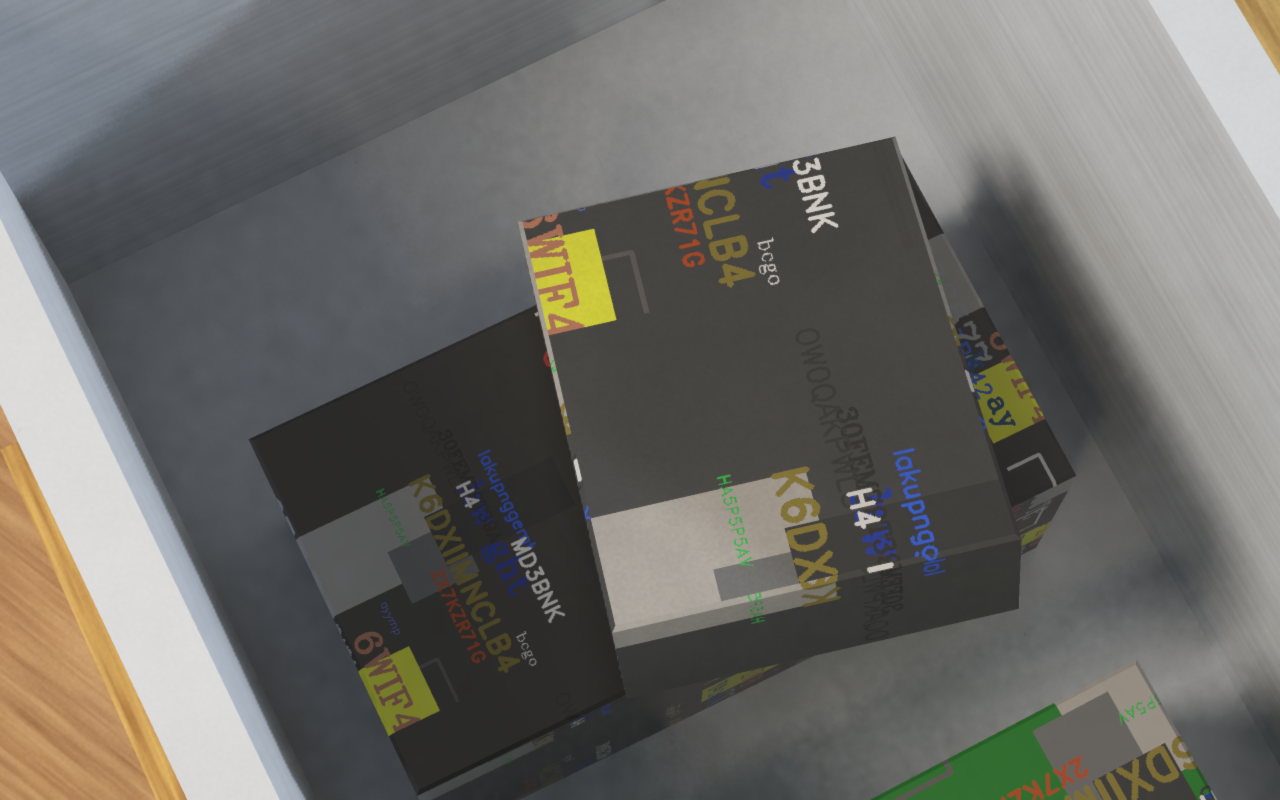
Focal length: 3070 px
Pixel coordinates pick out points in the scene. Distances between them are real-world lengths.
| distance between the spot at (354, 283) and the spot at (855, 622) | 6 in |
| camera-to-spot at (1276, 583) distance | 22 in |
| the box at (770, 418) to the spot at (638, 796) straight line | 5 in |
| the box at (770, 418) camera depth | 21 in |
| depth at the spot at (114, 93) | 23 in |
